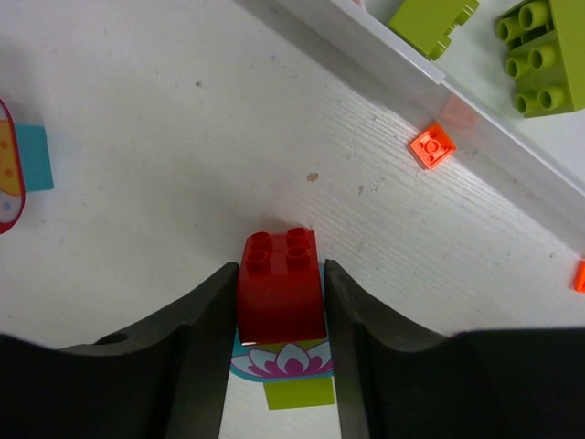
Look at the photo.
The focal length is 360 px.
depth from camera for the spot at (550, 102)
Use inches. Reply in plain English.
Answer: It's 5.7 in away.
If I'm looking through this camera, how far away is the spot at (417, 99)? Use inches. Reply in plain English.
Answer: The depth is 6.3 in.
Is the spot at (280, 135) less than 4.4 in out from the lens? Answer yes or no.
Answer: no
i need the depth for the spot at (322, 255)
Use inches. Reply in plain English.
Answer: I'd estimate 7.3 in.
